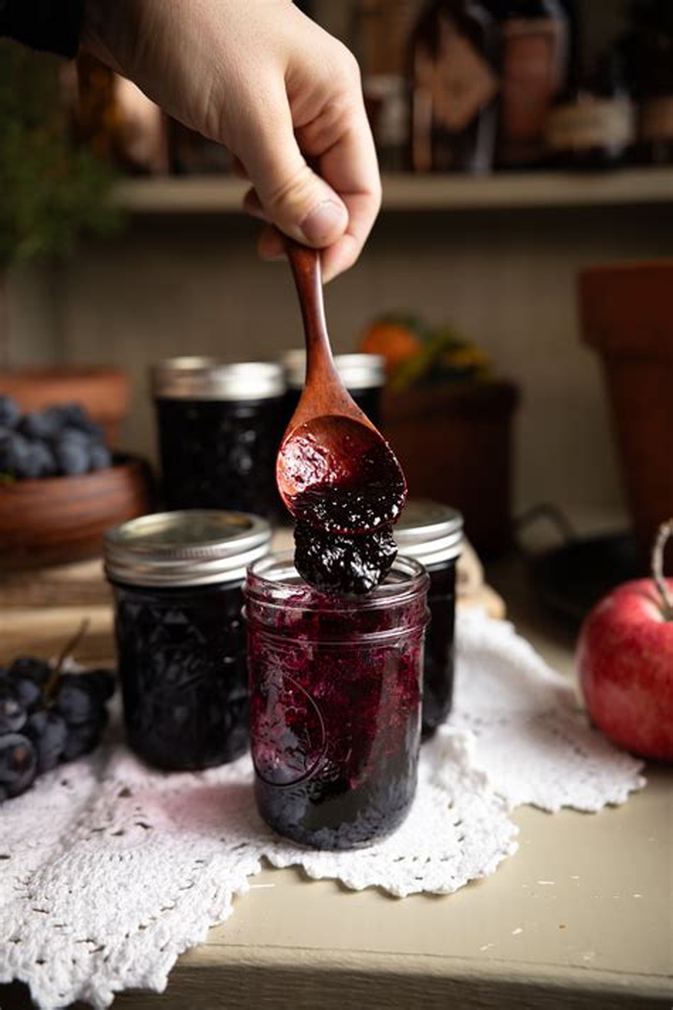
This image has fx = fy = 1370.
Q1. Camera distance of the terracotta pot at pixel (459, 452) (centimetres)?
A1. roughly 87.8 centimeters

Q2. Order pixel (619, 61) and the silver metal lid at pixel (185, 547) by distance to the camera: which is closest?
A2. the silver metal lid at pixel (185, 547)

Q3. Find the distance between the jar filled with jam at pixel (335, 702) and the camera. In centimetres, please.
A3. roughly 51.5 centimeters

